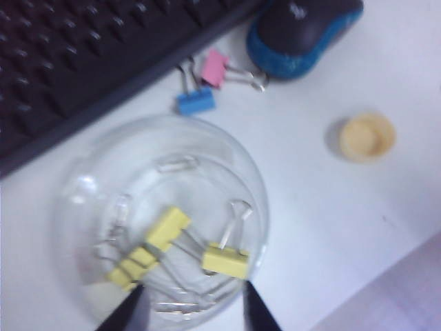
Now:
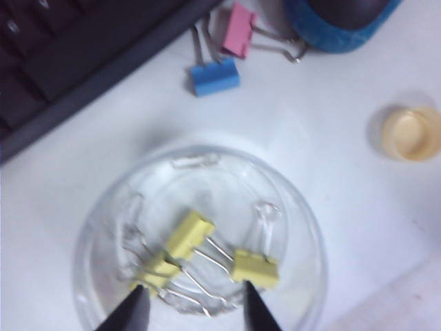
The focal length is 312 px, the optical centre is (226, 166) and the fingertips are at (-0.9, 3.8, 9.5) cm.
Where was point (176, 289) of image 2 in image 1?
[153, 282]
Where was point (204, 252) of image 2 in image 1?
[180, 245]
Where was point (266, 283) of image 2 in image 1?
[238, 273]
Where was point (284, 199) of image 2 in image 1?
[255, 197]
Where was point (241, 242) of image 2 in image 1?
[215, 236]
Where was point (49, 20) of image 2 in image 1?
[75, 61]
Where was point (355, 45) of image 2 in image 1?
[303, 70]
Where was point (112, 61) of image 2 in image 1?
[115, 88]
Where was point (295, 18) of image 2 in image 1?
[254, 54]
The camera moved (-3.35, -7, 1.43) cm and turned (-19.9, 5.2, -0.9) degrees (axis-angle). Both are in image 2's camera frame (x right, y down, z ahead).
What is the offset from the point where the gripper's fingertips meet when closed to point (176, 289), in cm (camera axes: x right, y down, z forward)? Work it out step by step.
Match in image 1: (153, 282)
Lens distortion: small
With the camera's turn undone = (153, 282) rotated by (19.9, -5.2, 0.9) degrees = (127, 169)
Shift in y = 169 - 289 = -120 px
Pixels from centre = 169 - 166 = 3 px
Depth = (focal length * move down - pixels from centre * move ahead) / shift = (312 * (-7) - 3 * 1.43) / (-120) = (-2184 - 4.29) / (-120) = -2188.29 / (-120) = 18.2 cm
Right of the camera = (x - centre x) * depth / focal length = (176 - 226) * 18.2 / 312 = -2.9 cm
Down from the camera = (y - centre y) * depth / focal length = (289 - 166) * 18.2 / 312 = 7.2 cm
Offset = (right, down, depth) - fingertips = (-2.9, 7.2, 18.2) - (-0.9, 3.8, 9.5) = (-2.0, 3.4, 8.7) cm
Would closing now pinch that exact spot? no
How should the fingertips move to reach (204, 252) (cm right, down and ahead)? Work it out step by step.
Match in image 1: (180, 245)
Lens distortion: small
With the camera's turn undone = (180, 245) rotated by (19.9, -5.2, 0.9) degrees = (152, 134)
Shift in y = 134 - 252 = -118 px
Pixels from centre = 134 - 166 = -32 px
Depth = (focal length * move down - pixels from centre * move ahead) / shift = (312 * (-7) - (-32) * 1.43) / (-118) = (-2184 - (-45.76)) / (-118) = -2138.24 / (-118) = 18.1 cm
Right of the camera = (x - centre x) * depth / focal length = (204 - 226) * 18.1 / 312 = -1.3 cm
Down from the camera = (y - centre y) * depth / focal length = (252 - 166) * 18.1 / 312 = 5.0 cm
Offset = (right, down, depth) - fingertips = (-1.3, 5.0, 18.1) - (-0.9, 3.8, 9.5) = (-0.4, 1.2, 8.6) cm
Would closing now pinch that exact spot? no
